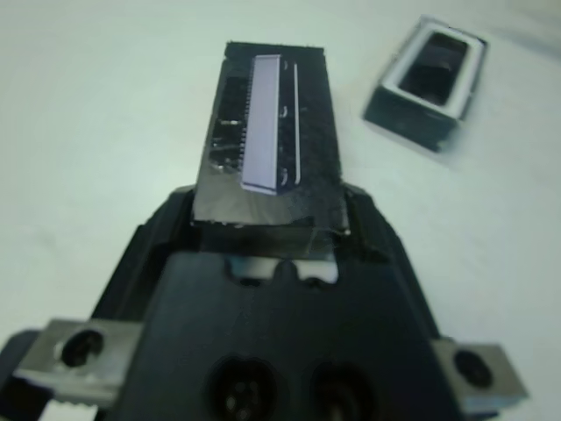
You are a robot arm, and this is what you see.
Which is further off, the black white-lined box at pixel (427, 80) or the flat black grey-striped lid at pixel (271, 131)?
the black white-lined box
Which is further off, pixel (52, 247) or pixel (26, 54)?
pixel (26, 54)
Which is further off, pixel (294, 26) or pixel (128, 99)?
pixel (294, 26)
